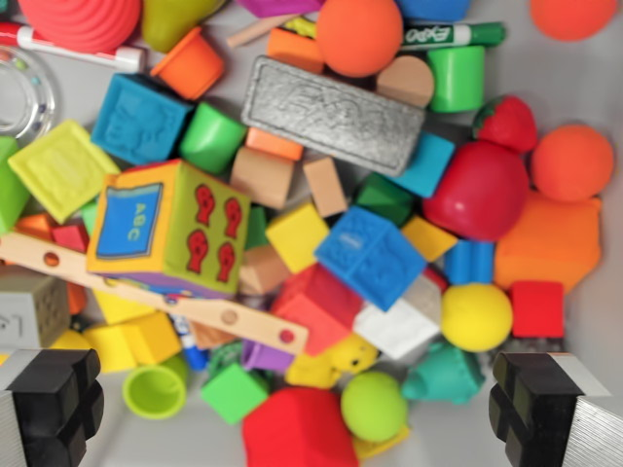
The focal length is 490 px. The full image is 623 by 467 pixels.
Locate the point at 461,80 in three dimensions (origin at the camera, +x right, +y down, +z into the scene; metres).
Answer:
(0.109, -0.117, 0.374)

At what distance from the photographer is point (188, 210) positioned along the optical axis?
1.065ft

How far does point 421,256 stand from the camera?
1.240 feet

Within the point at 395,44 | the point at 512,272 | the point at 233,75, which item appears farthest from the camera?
the point at 512,272

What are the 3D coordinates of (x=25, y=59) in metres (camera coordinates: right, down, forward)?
(-0.228, -0.137, 0.388)

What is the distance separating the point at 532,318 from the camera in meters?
0.436

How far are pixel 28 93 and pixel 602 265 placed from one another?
0.494 metres

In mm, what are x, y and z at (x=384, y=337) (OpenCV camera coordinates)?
(56, 86, 414)

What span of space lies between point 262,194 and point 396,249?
117 millimetres

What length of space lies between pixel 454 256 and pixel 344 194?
109 millimetres

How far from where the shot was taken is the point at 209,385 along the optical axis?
45.3cm

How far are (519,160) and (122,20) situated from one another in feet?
1.030

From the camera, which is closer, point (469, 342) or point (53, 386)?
point (53, 386)

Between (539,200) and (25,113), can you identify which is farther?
(539,200)

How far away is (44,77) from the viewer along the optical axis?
1.285 ft

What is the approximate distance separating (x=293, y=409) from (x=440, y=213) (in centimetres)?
21.3

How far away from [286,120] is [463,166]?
139 millimetres

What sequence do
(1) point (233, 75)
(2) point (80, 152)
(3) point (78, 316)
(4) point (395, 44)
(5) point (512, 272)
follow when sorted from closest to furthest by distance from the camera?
(4) point (395, 44), (2) point (80, 152), (1) point (233, 75), (5) point (512, 272), (3) point (78, 316)

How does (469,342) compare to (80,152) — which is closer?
(80,152)

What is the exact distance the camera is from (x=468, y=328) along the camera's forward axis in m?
0.414

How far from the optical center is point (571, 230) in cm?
42.4

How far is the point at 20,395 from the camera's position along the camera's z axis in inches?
3.61

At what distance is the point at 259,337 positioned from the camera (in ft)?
1.341
